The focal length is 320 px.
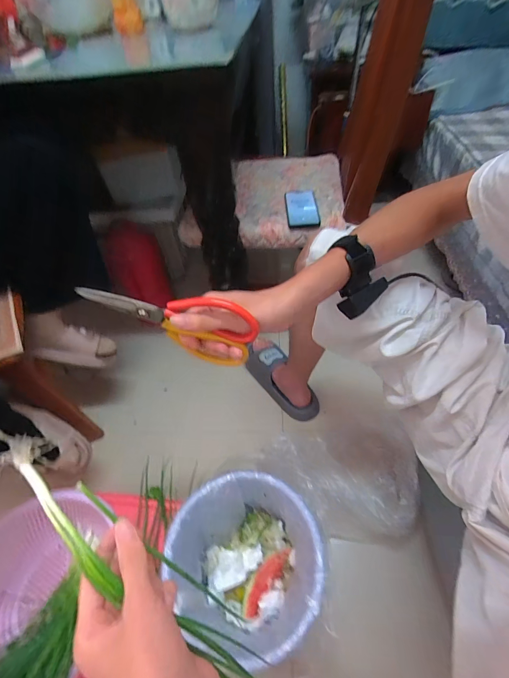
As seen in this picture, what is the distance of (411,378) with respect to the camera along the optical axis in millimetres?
479

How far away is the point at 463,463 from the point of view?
0.454m

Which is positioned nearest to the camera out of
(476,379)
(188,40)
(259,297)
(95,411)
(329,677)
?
(259,297)

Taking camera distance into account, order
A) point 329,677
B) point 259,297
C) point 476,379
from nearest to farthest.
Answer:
point 259,297 < point 476,379 < point 329,677

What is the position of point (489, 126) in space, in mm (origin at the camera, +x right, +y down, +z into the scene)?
(839, -760, 1132)

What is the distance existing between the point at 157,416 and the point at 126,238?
636 millimetres

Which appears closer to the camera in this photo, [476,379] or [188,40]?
[476,379]

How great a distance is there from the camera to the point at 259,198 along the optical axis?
0.858 meters

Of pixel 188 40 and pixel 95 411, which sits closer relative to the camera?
pixel 188 40

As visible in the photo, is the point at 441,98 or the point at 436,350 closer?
the point at 436,350

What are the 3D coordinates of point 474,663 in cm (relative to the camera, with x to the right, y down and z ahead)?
(20.9, 31.0, 30.3)

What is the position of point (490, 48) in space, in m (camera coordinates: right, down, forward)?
(0.990, -1.220, 1.333)

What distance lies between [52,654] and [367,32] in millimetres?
1630

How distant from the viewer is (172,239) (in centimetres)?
126.9

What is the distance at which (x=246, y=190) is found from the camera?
2.925ft

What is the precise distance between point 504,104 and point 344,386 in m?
1.283

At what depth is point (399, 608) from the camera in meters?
0.666

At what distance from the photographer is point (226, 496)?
0.576 metres

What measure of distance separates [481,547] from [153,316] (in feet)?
1.631

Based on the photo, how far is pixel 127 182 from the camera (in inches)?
40.38

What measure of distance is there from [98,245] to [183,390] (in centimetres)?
59.6

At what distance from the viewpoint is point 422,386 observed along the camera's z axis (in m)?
0.469

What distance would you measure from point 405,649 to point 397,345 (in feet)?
2.066
